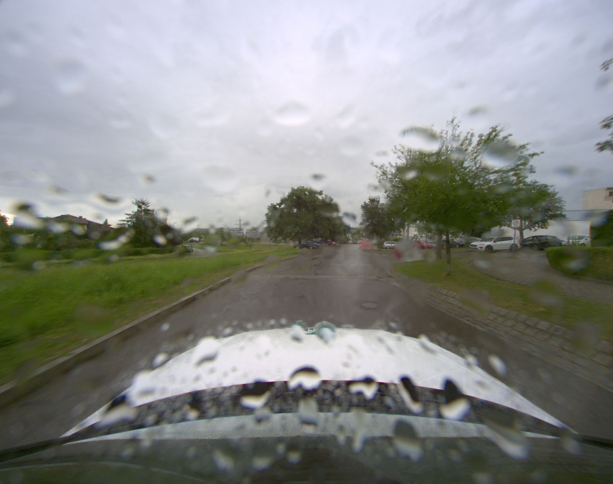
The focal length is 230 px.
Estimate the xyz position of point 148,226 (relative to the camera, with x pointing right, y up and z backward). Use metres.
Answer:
(-40.16, 3.42, -56.90)

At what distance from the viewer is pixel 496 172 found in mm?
6600

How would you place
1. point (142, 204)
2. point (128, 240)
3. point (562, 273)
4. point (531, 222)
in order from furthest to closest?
point (142, 204), point (128, 240), point (531, 222), point (562, 273)

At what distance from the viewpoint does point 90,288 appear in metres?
5.93

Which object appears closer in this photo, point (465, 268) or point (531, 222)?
point (465, 268)

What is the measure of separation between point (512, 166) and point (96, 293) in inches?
452

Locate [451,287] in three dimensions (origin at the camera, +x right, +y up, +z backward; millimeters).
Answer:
(4014, -1321, -6534)

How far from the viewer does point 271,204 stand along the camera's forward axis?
32125mm

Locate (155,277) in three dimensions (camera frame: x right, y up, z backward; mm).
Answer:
(-5024, -1186, -7412)

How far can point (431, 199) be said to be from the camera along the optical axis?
23.0 feet

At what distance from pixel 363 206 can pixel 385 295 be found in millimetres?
26981

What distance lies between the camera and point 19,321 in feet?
12.0

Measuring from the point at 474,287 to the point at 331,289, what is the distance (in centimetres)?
399

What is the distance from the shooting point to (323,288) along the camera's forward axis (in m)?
7.56

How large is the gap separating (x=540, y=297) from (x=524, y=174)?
329 centimetres

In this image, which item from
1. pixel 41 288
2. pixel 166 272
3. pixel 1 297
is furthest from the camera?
pixel 166 272

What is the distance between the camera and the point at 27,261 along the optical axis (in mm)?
39811

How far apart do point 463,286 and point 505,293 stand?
1162 millimetres

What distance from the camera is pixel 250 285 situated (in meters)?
7.95

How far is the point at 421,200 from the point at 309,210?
27.2 m

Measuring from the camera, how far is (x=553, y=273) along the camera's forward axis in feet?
31.8

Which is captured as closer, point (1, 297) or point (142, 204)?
point (1, 297)
